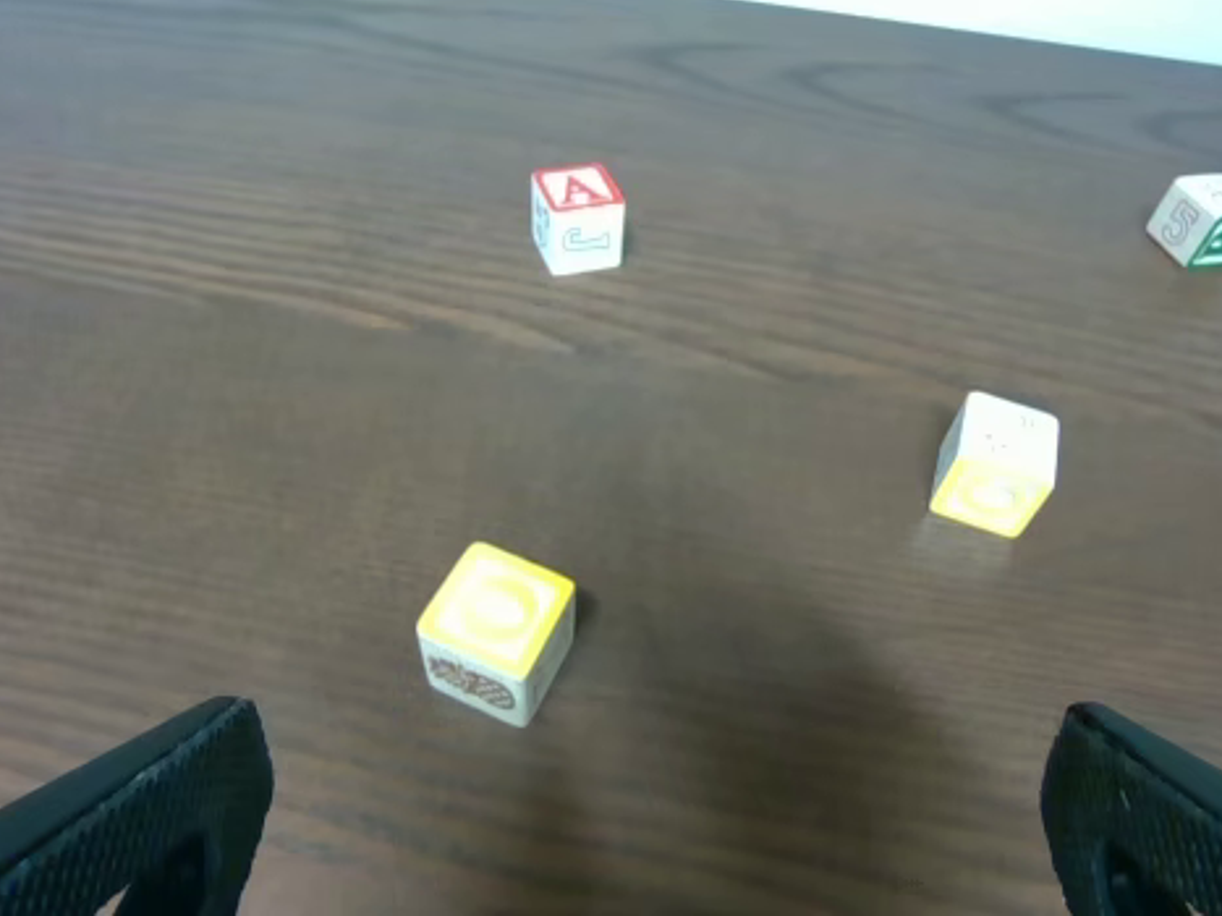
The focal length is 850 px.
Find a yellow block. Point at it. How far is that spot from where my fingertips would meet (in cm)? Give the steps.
Where the fingertips would meet: at (641, 747), depth ≈ 9.5 cm
Yellow block: at (498, 632), depth ≈ 20.4 cm
Ahead = object depth - fingertip depth = 20.4 - 9.5 = 10.9 cm
Right of the fingertips ≈ -3.5 cm
Down from the fingertips ≈ 1.1 cm
Total distance = √(ahead² + right² + down²) = √(10.9² + (-3.5)² + 1.1²) = 11.5 cm
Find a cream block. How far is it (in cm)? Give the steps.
Pixel: (998, 464)
Edge pixels: (977, 526), (1018, 404)
Apparent size = √((1018 - 977)² + (526 - 404)²) = 129 px
True size ≈ 4.1 cm
Distance from the camera = focal length × true size / apparent size = 850 × 4.1 / 129 = 27.0 cm
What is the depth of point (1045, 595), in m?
0.263
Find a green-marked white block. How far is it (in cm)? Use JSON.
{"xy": [1210, 221], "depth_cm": 36.7}
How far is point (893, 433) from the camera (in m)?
0.303
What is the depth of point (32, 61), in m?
0.418
